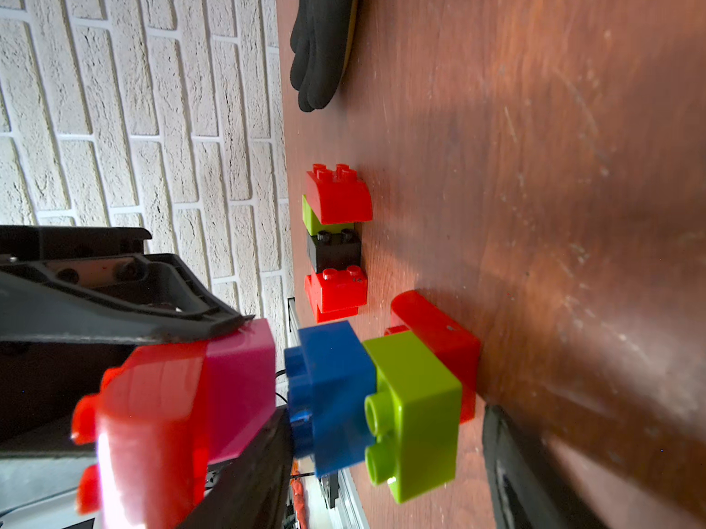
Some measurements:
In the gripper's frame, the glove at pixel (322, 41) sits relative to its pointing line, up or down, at 10.8 centimetres up.
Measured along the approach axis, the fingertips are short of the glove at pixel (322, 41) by 14.2 centimetres.
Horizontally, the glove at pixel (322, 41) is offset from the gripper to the left.
